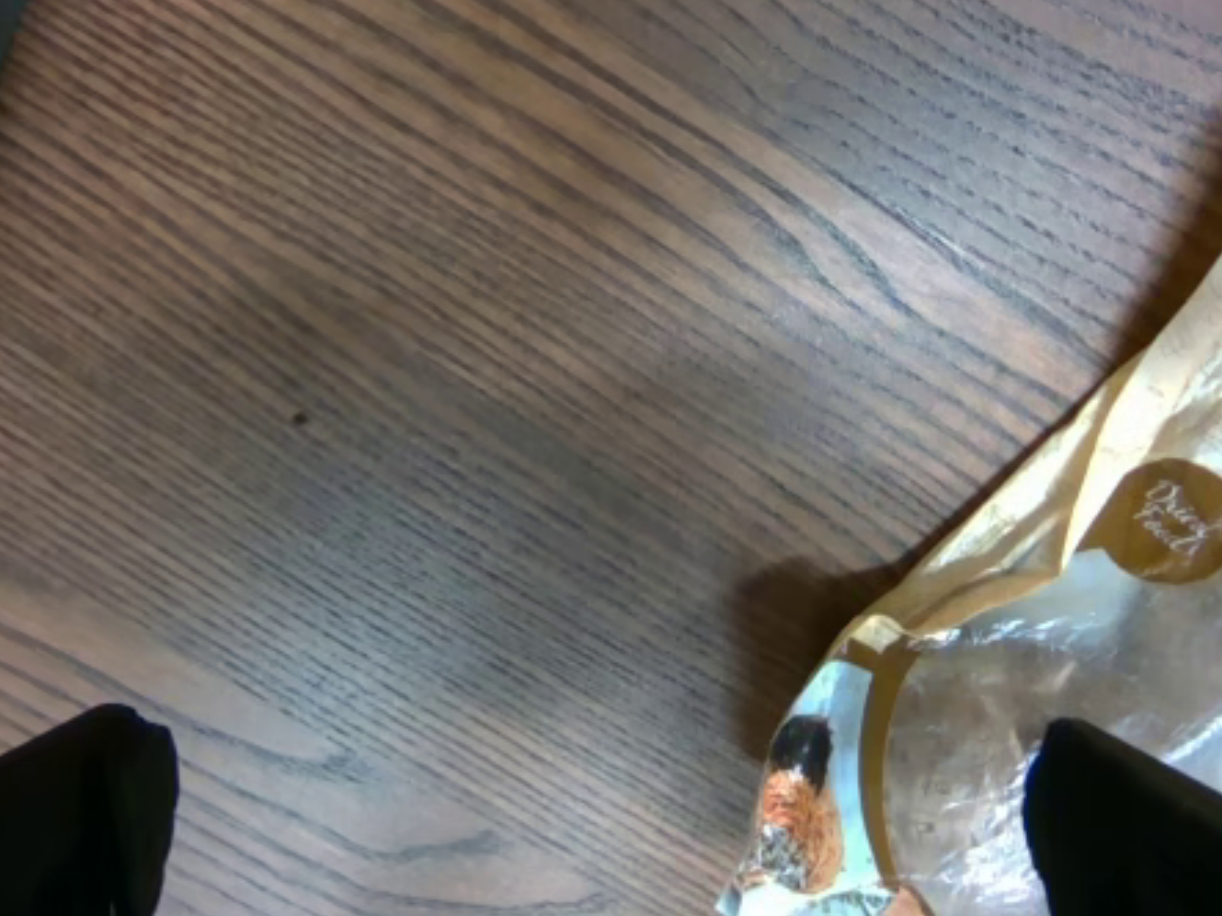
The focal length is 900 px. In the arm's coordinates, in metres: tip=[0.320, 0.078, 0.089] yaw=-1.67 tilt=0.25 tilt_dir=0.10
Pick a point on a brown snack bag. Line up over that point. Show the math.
Brown snack bag: at (1198, 591)
Going straight down, the gripper lands at: (610, 504)
Gap right in the picture ≈ 0.106 m
Gap up in the picture ≈ -0.005 m
Picture right, in the arm's axes = (cos(yaw), sin(yaw)) = (cos(-1.67), sin(-1.67)) = (-0.099, -0.995)
Picture up, in the arm's axes = (-sin(yaw), cos(yaw)) = (0.995, -0.099)
Move = gap right × picture right + gap up × picture up = 0.106 × (-0.099, -0.995) + (-0.005) × (0.995, -0.099) = (-0.015, -0.105) m
Goal = tip + move = (0.320, 0.078) + (-0.015, -0.105) = (0.305, -0.027) m
Length of the move = √((-0.015)² + (-0.105)²) = 0.106 m
Lined up to begin with (within 0.02 m)? 0.106 ≥ 0.02, so no
